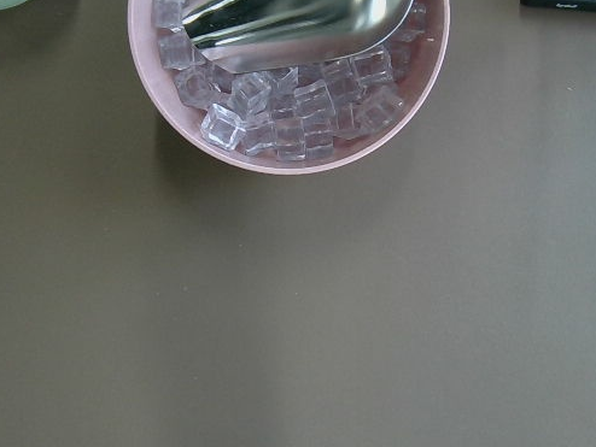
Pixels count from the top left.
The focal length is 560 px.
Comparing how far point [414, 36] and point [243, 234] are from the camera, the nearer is point [414, 36].
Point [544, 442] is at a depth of 426 millimetres.
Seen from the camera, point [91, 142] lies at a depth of 446 millimetres.
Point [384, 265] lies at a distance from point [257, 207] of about 109 millimetres.
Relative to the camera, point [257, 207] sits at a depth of 440 millimetres.
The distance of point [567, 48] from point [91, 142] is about 384 millimetres.
